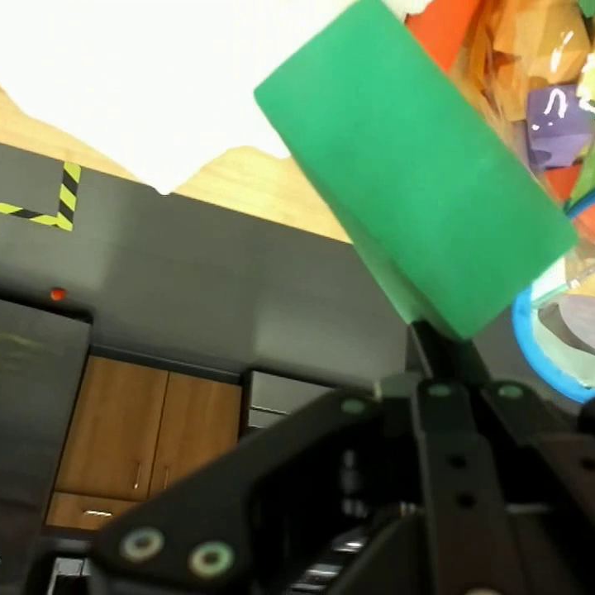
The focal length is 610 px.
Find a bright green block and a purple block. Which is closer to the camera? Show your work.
Bright green block: pixel (451, 220), depth ≈ 14.3 cm
Purple block: pixel (561, 125), depth ≈ 41.5 cm
Comparison: 14.3 < 41.5
Answer: bright green block
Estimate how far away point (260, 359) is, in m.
2.67
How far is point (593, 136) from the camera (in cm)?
41.4
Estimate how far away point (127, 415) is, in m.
2.42
